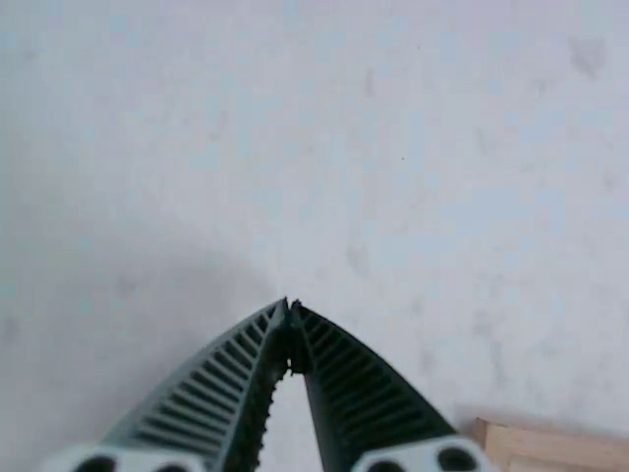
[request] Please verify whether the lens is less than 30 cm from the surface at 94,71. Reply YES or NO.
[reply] YES
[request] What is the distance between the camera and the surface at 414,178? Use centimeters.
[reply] 16.6 cm
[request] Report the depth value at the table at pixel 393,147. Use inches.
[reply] 6.6 in
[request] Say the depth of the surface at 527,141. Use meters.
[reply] 0.178 m
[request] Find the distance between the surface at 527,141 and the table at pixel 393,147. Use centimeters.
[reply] 5.6 cm
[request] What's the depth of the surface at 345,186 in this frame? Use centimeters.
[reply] 16.1 cm
